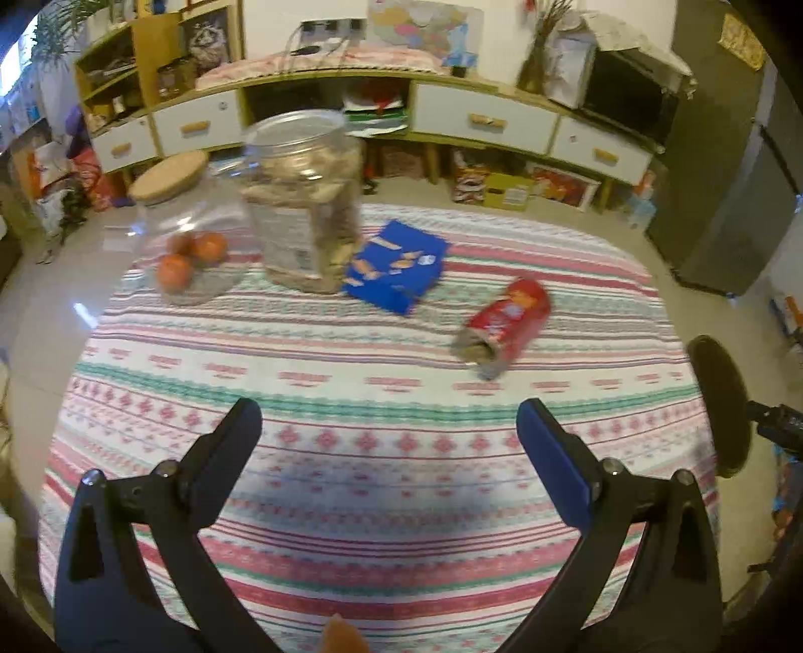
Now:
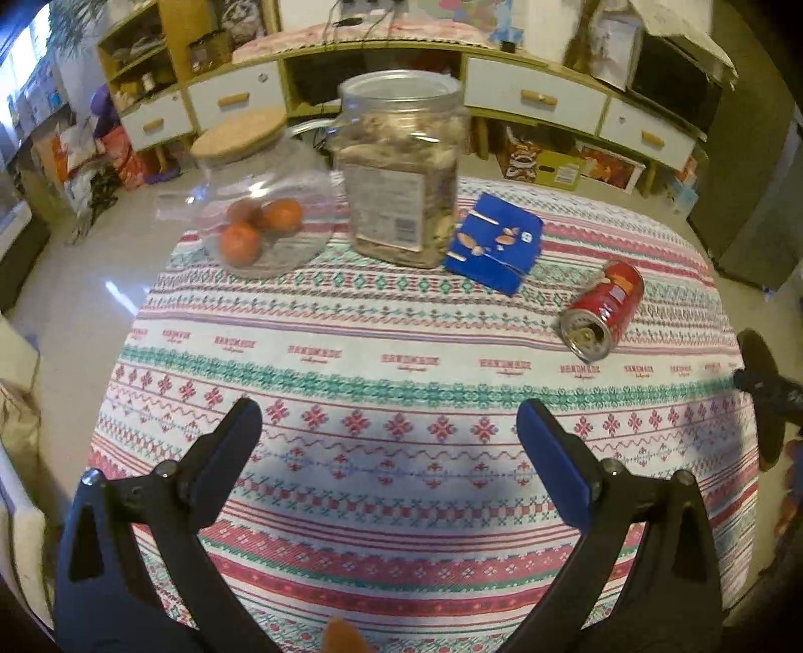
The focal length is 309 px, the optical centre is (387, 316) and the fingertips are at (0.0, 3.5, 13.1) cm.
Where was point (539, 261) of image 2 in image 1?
[444, 282]
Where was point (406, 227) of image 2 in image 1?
[303, 256]
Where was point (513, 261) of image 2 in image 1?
[408, 284]
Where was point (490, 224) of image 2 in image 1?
[389, 250]
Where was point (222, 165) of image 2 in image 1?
[154, 204]
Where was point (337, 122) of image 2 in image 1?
[242, 166]
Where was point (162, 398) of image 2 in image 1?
[107, 406]
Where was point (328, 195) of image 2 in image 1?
[251, 228]
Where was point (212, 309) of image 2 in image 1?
[148, 330]
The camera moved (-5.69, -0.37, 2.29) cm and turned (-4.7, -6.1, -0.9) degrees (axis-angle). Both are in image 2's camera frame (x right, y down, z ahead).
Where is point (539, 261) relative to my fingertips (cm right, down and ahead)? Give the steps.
Match in image 1: (444, 282)
Lens distortion: too large to triangulate
Depth by eye: about 26.6 cm
Right of the camera: about 14.5 cm
Down from the camera: about -5.2 cm
Offset = (right, down, depth) - fingertips = (14.5, -5.2, 26.6) - (0.0, 3.5, 13.1) = (14.5, -8.7, 13.5) cm
Between the fingers? no
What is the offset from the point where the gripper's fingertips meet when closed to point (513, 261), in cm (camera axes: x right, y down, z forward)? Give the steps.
Match in image 1: (408, 284)
Lens distortion: too large to triangulate
Depth by eye: about 23.4 cm
Right of the camera: about 10.2 cm
Down from the camera: about -4.4 cm
Offset = (right, down, depth) - fingertips = (10.2, -4.4, 23.4) - (0.0, 3.5, 13.1) = (10.2, -7.9, 10.3) cm
Between the fingers? no
